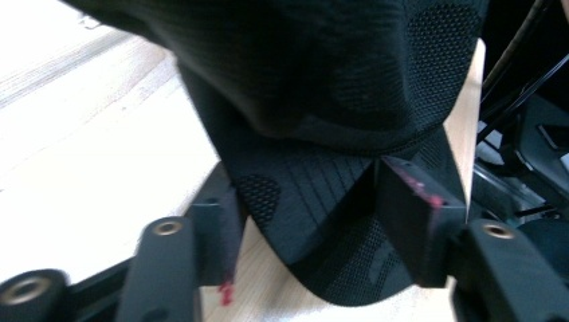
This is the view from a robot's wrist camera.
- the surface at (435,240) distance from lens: 2.8 inches
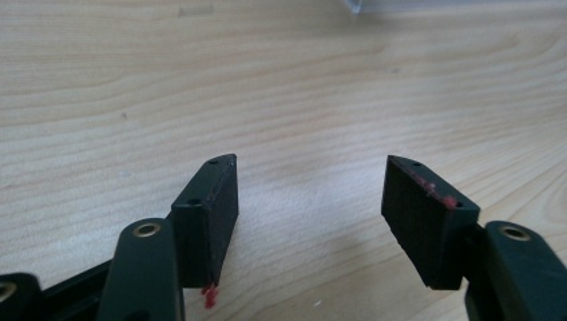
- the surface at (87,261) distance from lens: 3.7 inches
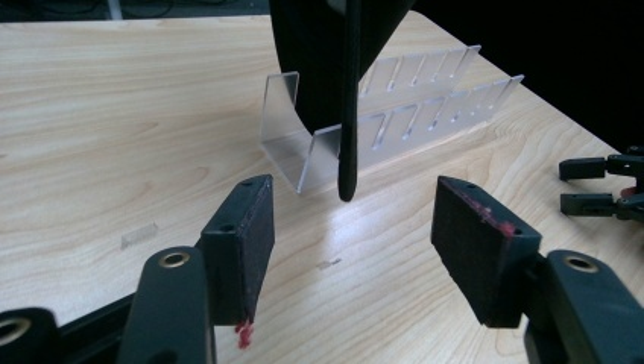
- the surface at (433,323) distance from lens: 8.7 inches
